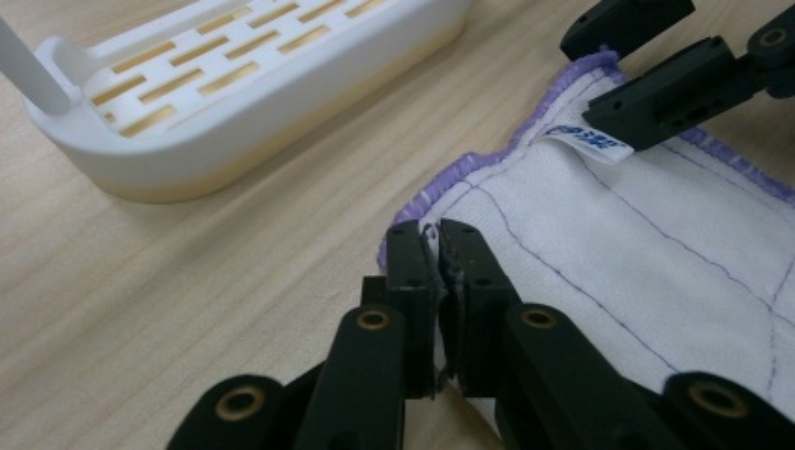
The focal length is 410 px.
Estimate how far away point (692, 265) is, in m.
0.10
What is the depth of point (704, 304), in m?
0.10
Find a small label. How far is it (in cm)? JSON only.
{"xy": [591, 143], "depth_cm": 11.3}
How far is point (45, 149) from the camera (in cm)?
13.2
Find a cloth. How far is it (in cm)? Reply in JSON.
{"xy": [644, 242], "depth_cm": 10.7}
